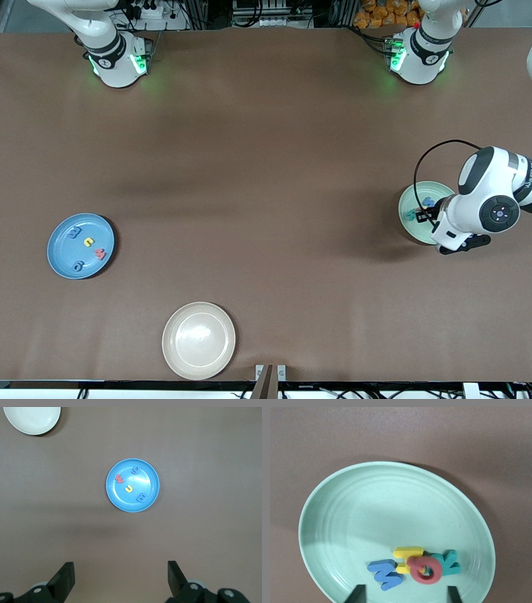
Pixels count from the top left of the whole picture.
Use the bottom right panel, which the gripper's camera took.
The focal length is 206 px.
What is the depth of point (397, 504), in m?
0.20
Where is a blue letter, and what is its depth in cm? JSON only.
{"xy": [385, 573], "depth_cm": 23.2}
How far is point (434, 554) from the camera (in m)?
0.22
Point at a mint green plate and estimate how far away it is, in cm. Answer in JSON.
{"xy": [375, 509], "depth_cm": 21.0}
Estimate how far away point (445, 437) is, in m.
0.17
